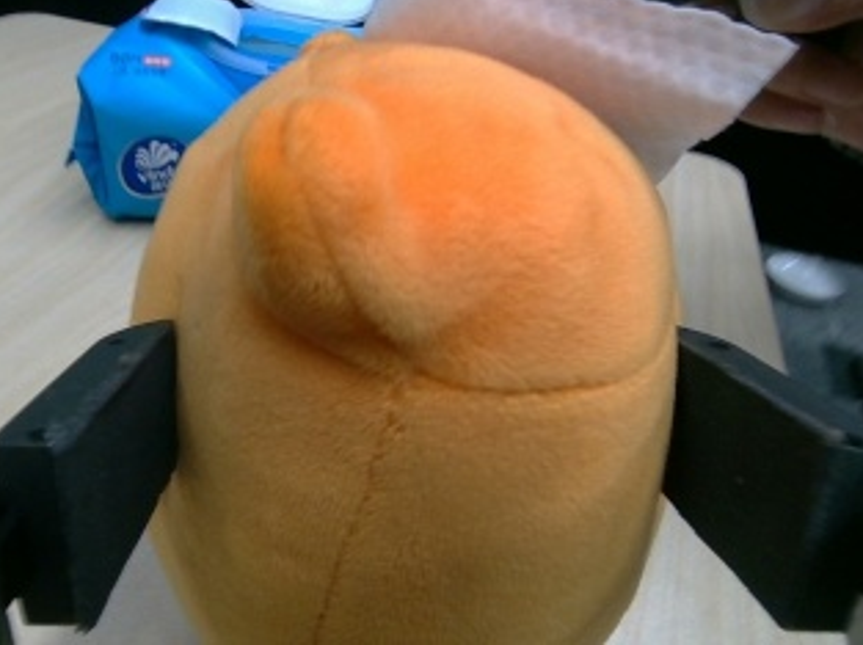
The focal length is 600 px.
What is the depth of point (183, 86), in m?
0.252
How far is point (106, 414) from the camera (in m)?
0.068
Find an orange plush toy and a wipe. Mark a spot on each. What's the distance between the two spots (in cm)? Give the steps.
Orange plush toy: pixel (406, 271), depth ≈ 6.2 cm
Wipe: pixel (663, 64), depth ≈ 7.5 cm
Offset in the image plane ≈ 4.3 cm
Depth offset = 7.5 − 6.2 = 1.3 cm
Distance = √(offset in the image plane² + depth offset²) = √(4.3² + 1.3²) = 4.5 cm
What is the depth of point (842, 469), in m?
0.062
